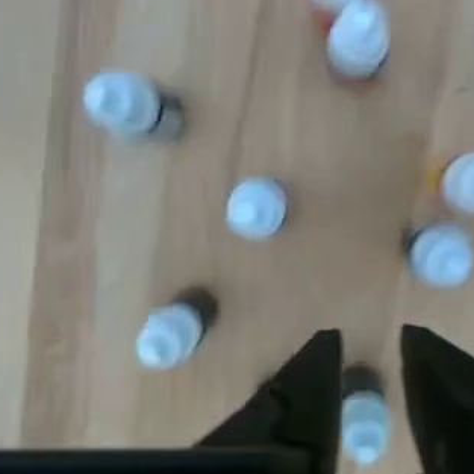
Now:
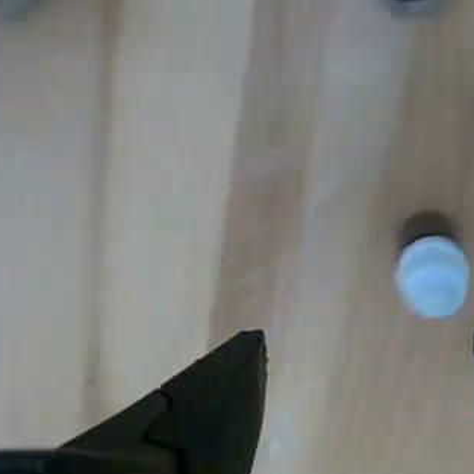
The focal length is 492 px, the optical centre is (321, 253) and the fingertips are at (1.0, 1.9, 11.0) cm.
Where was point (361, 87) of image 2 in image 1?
[131, 194]
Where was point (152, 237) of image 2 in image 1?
out of view
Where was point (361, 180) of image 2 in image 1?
[139, 263]
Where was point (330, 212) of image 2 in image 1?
[117, 290]
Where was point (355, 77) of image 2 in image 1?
[126, 187]
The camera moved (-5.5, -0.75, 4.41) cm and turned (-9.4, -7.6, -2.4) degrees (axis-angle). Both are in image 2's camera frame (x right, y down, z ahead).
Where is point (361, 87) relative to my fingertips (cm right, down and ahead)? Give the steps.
Same point in image 1: (131, 194)
Lens distortion: small
With the camera's turn undone = (131, 194) rotated by (9.4, 7.6, 2.4) degrees = (202, 107)
Disparity in x = 202 - 361 = -159 px
Pixels from centre = 202 - 321 = -119 px
Depth = (focal length * move right - pixels from centre * move ahead) / disparity = (492 * (-5.5) - (-119) * 4.41) / (-159) = (-2706 - (-524.79)) / (-159) = -2181.21 / (-159) = 13.7 cm
Right of the camera = (x - centre x) * depth / focal length = (361 - 321) * 13.7 / 492 = 1.1 cm
Down from the camera = (y - centre y) * depth / focal length = (87 - 253) * 13.7 / 492 = -4.6 cm
Offset = (right, down, depth) - fingertips = (1.1, -4.6, 13.7) - (1.0, 1.9, 11.0) = (0.1, -6.5, 2.7) cm
Would the fingertips close on that exact spot? no
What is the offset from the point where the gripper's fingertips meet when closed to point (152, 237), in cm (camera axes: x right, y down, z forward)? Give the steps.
Same point in image 1: out of view, so can't triangulate
Depth by eye: about 16.5 cm
Right of the camera = (x - centre x) * depth / focal length = (152 - 321) * 16.5 / 492 = -5.7 cm
Down from the camera = (y - centre y) * depth / focal length = (237 - 253) * 16.5 / 492 = -0.5 cm
Offset = (right, down, depth) - fingertips = (-5.7, -0.5, 16.5) - (1.0, 1.9, 11.0) = (-6.7, -2.4, 5.5) cm
Would the fingertips close on that exact spot? no
